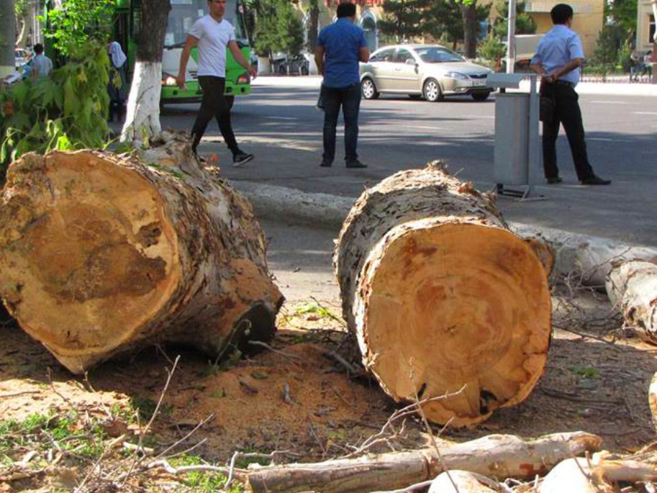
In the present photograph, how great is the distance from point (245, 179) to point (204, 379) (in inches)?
277

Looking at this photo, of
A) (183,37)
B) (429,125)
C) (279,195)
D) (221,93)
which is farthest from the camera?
(183,37)

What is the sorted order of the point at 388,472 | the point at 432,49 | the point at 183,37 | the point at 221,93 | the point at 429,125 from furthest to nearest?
the point at 432,49 → the point at 183,37 → the point at 429,125 → the point at 221,93 → the point at 388,472

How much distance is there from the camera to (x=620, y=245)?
22.4 feet

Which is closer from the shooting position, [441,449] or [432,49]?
[441,449]

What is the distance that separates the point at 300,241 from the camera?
865 cm

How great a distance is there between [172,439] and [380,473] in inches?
36.8

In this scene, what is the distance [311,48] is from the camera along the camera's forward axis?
6469 centimetres

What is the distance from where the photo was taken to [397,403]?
178 inches

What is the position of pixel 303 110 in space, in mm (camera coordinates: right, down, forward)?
(-569, -3074, 24728)

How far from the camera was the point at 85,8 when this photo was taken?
67.0ft

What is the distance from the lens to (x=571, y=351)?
18.3 feet

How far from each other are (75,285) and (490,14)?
70879 mm

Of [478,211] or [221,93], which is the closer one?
[478,211]

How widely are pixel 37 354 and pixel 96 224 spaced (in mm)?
1157

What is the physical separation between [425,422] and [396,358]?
3.61 feet

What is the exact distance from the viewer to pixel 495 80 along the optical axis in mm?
9652

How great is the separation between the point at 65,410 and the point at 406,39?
63035 millimetres

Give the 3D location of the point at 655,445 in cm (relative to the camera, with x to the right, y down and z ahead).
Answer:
(123, 75, 415)

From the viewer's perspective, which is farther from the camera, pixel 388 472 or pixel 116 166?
pixel 116 166

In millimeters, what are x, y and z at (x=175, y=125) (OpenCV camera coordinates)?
(-2913, -2308, 20841)

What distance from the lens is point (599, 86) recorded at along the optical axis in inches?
1359

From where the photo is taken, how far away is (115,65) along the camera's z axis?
1983 centimetres
